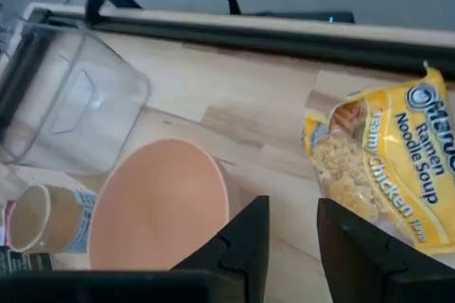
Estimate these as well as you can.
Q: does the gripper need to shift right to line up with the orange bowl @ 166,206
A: nope
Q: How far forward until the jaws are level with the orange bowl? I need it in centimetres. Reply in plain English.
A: 18.0 centimetres along the approach axis.
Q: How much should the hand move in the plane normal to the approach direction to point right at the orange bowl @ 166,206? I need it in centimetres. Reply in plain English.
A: Move the gripper 11.4 centimetres to the left and 10.2 centimetres down.
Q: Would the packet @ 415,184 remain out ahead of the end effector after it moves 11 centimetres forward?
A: nope
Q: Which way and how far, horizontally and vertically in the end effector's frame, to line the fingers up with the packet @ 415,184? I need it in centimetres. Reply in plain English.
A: The sideways and vertical offset from the gripper's axis to the packet @ 415,184 is 8.7 centimetres to the right and 3.1 centimetres down.
